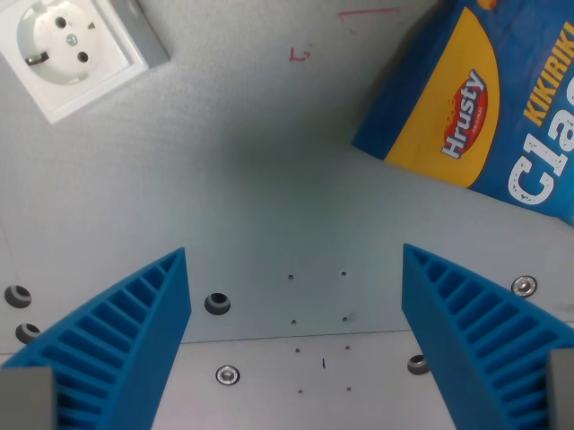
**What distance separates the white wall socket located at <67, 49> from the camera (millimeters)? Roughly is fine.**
Looking through the camera, the white wall socket located at <67, 49> is about 282mm away.

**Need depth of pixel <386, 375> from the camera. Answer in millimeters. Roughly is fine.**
Along the camera's viewing axis, pixel <386, 375> is 401mm out.

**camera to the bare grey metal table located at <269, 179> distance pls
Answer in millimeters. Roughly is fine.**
The picture puts the bare grey metal table located at <269, 179> at a depth of 344mm.

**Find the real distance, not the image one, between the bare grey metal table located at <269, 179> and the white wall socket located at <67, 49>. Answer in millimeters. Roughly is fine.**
The direct distance between the bare grey metal table located at <269, 179> and the white wall socket located at <67, 49> works out to 134mm.

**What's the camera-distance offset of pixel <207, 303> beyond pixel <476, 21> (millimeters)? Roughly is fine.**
The front-to-back separation from pixel <476, 21> back to pixel <207, 303> is 98mm.

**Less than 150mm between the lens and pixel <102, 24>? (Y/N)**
N

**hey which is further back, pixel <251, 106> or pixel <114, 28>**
Between pixel <251, 106> and pixel <114, 28>, the more distant from the lens is pixel <251, 106>.

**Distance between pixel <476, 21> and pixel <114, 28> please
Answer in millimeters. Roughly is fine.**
The actual distance between pixel <476, 21> and pixel <114, 28> is close to 181mm.

